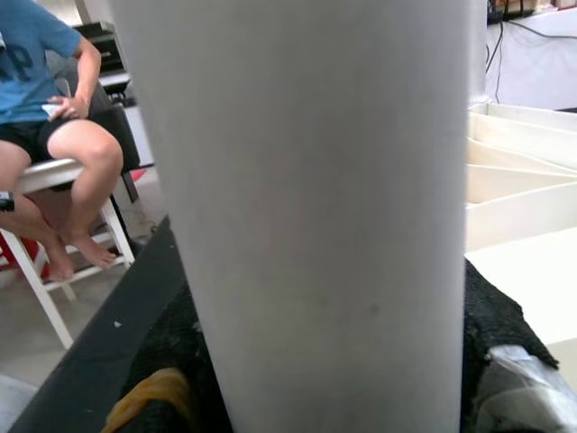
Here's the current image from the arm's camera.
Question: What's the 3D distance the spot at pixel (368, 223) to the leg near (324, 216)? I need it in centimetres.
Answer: 0.6 cm.

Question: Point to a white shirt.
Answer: There isn't a white shirt in this view.

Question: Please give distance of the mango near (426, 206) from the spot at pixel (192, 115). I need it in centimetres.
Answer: I don't see the mango anywhere in the frame.

